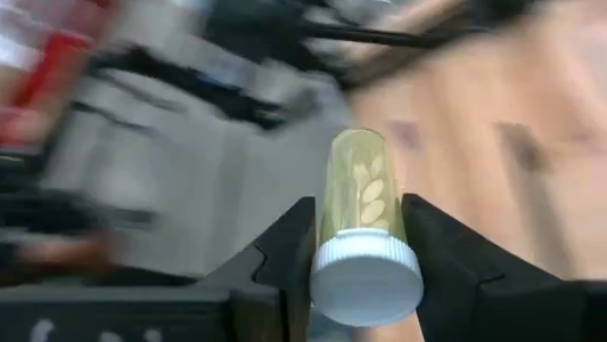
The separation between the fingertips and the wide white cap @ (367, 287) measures 0.029 meters.
